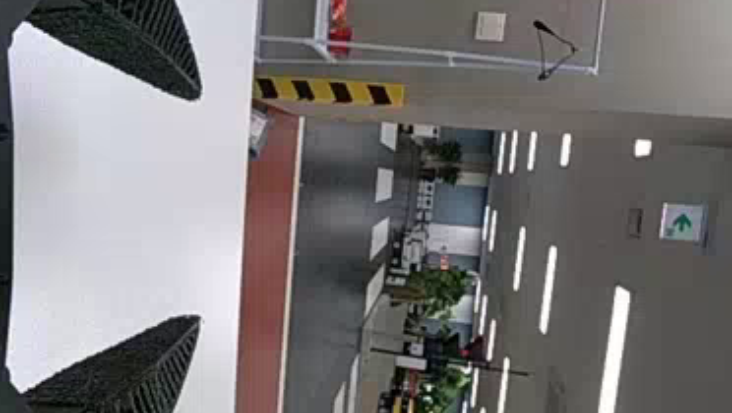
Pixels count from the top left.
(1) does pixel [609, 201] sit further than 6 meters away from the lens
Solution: No
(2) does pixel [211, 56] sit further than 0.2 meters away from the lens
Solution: Yes
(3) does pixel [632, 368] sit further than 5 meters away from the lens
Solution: No
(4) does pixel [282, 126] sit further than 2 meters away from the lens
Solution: Yes
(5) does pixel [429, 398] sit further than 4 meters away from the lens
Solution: Yes
